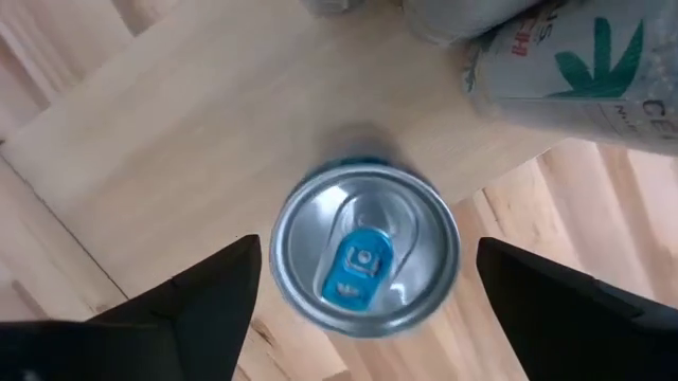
Which way, up or down in the wrist camera picture, should the jaws move so they point straight at the can at pixel x=573, y=72?
1. up
2. down
-> 1.
how far is the silver canned beverage at pixel x=366, y=238 off the gripper line vertically in the hand cam
[m]
-> 0.010m up.
Does the can at pixel x=573, y=72 appear on the right-hand side relative to the gripper?
1. Yes
2. No
-> 1.
Lateral shift needed to align the end effector with the silver canned beverage at pixel x=366, y=238 in m?
-> 0.005m left.
